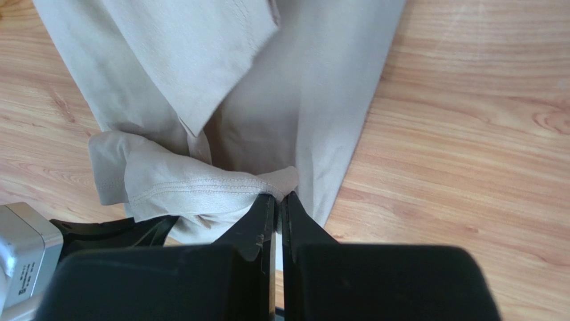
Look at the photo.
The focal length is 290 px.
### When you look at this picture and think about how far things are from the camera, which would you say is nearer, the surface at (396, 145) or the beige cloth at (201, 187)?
The beige cloth at (201, 187).

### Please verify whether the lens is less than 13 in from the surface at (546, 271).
Yes.

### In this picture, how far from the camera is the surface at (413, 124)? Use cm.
17 cm.

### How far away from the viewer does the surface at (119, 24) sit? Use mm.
173 mm.

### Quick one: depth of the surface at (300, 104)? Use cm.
19 cm.

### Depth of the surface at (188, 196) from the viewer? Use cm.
16 cm.

